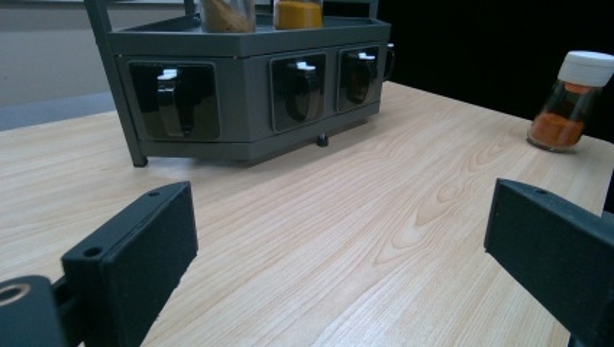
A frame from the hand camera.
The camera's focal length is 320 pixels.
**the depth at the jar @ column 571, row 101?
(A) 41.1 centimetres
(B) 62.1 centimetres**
A

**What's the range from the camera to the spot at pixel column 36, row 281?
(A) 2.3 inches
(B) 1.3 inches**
A

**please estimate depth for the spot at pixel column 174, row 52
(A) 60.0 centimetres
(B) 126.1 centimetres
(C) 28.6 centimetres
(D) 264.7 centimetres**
C

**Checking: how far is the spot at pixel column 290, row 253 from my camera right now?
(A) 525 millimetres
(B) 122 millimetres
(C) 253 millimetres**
C

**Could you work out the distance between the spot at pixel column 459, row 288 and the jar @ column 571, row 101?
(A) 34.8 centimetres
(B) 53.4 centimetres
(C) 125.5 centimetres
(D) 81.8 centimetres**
A

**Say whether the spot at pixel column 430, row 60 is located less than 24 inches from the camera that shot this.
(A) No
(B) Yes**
A

